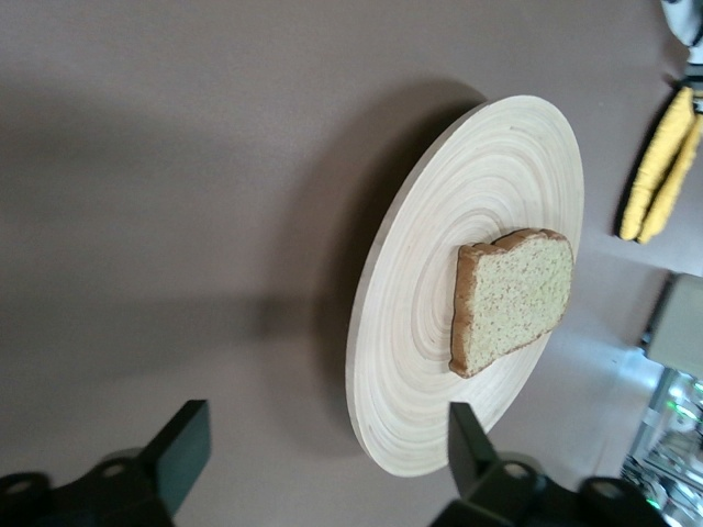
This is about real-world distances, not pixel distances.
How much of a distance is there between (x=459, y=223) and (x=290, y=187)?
148 mm

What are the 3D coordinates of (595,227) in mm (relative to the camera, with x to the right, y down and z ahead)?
(339, -57, 595)

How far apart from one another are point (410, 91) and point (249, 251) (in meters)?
0.147

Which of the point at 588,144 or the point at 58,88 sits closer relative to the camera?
the point at 58,88

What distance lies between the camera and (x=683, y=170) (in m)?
0.685

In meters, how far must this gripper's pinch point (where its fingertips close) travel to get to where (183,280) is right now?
0.101

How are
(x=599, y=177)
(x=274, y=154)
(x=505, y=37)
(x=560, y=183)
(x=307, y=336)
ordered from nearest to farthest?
(x=274, y=154) < (x=307, y=336) < (x=505, y=37) < (x=560, y=183) < (x=599, y=177)

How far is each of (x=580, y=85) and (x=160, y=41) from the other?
0.418 m

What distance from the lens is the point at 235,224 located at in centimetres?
21.7

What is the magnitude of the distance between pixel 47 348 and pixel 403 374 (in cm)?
23.1

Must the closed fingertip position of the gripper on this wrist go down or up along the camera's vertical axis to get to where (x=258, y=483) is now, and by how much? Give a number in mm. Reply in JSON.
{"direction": "down", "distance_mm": 83}

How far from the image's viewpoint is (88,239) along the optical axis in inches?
6.82

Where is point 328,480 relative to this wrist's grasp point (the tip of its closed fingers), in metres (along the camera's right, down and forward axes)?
(-0.010, 0.108, 0.176)

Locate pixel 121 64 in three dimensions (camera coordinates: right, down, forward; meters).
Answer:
(-0.090, -0.079, 0.163)

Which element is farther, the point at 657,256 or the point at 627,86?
the point at 657,256

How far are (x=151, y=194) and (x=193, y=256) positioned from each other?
0.036 m

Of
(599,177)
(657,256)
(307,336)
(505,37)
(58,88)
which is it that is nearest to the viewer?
(58,88)

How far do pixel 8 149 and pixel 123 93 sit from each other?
0.147 ft

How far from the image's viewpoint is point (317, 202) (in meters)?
0.249

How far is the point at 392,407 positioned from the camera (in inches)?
12.53

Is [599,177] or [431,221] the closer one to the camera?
[431,221]

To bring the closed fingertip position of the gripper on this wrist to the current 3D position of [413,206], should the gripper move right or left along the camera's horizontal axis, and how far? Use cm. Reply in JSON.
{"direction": "right", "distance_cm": 4.5}

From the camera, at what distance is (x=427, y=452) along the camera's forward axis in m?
0.365

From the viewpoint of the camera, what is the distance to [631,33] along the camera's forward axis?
479mm

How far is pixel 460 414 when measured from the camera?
140 millimetres

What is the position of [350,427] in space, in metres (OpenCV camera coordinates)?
(-0.003, 0.128, 0.341)

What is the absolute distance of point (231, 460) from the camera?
26.1 cm
